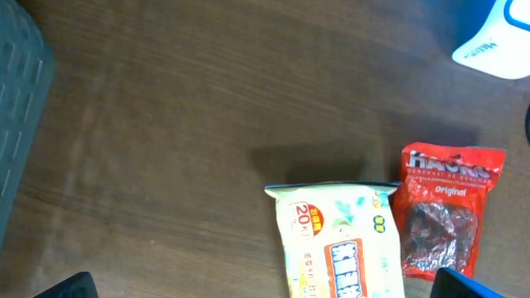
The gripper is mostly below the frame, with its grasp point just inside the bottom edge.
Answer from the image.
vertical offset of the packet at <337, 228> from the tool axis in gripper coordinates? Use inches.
5.2 inches down.

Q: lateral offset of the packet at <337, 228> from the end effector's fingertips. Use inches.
2.8 inches to the right.

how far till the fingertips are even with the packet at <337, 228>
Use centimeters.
21.1 centimeters.

